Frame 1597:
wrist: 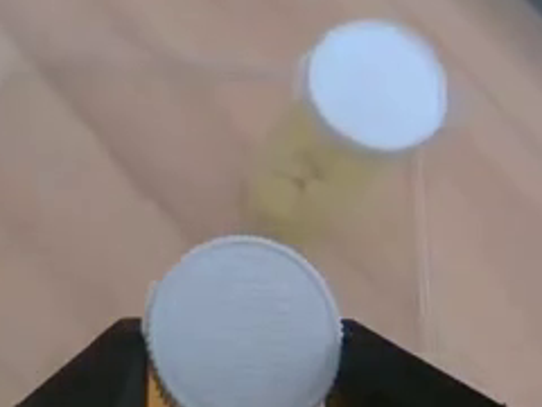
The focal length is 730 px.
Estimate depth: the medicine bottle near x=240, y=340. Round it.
About 9 cm from the camera.
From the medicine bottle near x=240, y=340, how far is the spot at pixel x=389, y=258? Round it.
11 cm or so.
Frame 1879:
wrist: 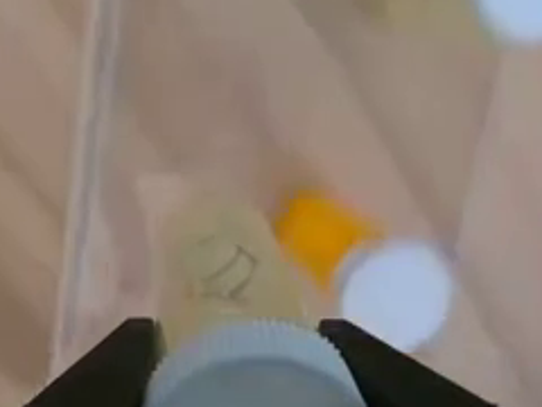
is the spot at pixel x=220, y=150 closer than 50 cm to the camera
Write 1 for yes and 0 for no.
1
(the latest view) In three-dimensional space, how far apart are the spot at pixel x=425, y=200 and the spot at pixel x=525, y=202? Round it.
The distance is about 3 cm.
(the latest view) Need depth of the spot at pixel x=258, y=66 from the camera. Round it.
Close to 21 cm.
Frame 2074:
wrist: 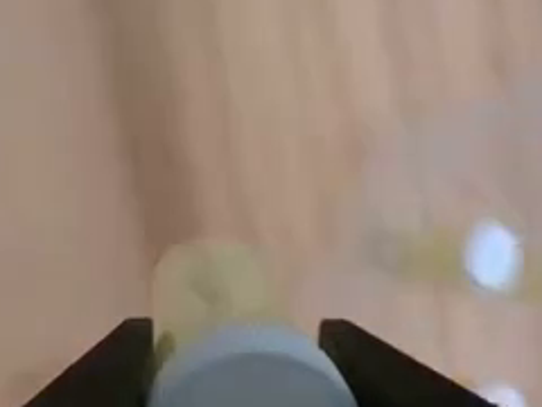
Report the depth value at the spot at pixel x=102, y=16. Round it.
Depth: 28 cm.
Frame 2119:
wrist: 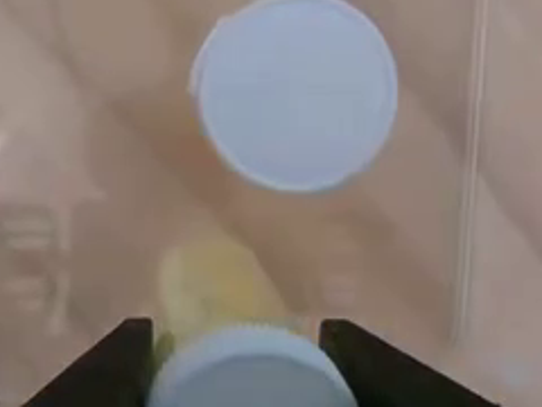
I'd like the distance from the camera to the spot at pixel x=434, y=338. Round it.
Maybe 17 cm.
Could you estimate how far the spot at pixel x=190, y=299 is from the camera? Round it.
The spot at pixel x=190, y=299 sits about 16 cm away.
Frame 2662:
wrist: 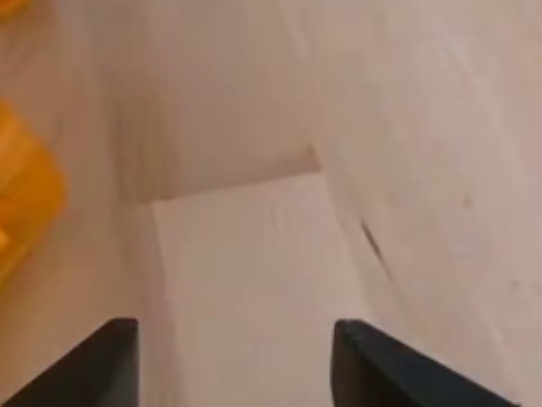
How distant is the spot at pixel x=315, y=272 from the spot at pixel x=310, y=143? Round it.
Looks like 3 cm.
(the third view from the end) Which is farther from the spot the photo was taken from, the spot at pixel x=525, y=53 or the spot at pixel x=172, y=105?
The spot at pixel x=525, y=53, by depth.
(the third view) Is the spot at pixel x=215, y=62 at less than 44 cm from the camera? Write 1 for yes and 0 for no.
1
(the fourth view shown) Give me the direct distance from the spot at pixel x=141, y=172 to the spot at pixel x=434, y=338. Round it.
About 7 cm.
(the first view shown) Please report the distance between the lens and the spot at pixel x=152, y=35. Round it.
The camera is 20 cm from the spot at pixel x=152, y=35.
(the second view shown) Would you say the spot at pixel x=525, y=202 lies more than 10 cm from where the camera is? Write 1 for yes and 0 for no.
1
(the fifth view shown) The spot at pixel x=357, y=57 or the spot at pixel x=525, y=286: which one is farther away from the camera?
The spot at pixel x=357, y=57, I'd say.
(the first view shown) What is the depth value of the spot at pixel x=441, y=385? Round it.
That's 8 cm.
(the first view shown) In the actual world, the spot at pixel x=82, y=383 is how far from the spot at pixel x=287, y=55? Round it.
It's about 15 cm.
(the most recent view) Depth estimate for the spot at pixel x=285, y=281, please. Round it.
The spot at pixel x=285, y=281 sits about 15 cm away.
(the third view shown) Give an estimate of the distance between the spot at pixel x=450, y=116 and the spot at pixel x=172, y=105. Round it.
Best guess: 15 cm.
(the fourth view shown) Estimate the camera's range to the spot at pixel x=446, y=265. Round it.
That's 17 cm.
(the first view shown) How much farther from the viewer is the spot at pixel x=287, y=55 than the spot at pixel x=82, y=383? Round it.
The spot at pixel x=287, y=55 sits 13 cm further back.
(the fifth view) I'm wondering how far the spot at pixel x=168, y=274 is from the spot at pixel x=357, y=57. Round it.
~7 cm
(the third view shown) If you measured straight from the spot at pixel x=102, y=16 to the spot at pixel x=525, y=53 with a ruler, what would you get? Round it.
Estimated: 23 cm.
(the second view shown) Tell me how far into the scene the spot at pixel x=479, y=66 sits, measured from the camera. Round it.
Approximately 23 cm.
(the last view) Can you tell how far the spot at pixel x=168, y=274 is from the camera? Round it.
Roughly 15 cm.
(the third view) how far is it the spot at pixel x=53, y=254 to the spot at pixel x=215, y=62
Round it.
I get 11 cm.
